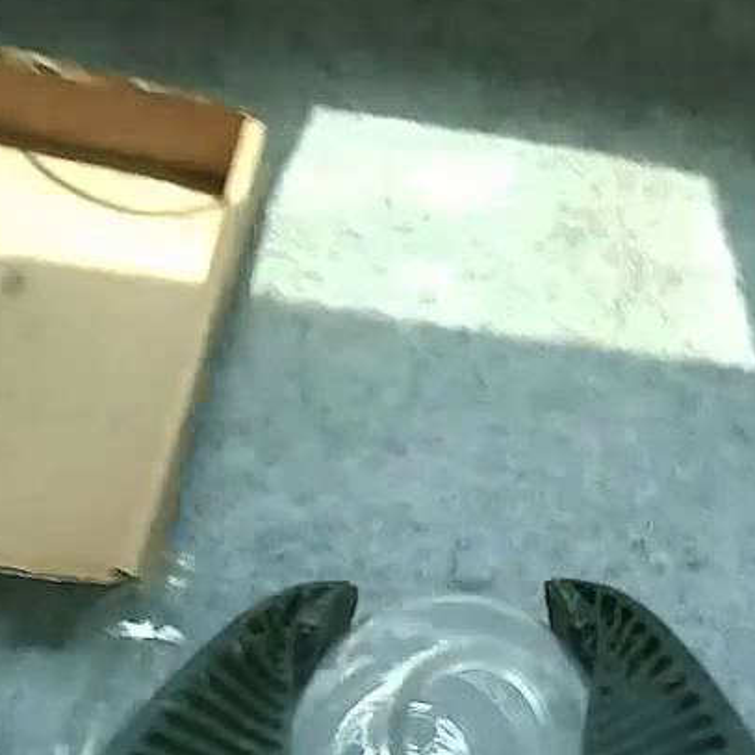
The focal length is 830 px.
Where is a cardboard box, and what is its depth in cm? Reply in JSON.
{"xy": [63, 210], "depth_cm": 28.8}
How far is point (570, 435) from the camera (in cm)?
30.5
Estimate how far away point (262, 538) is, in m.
0.273
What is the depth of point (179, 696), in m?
0.092
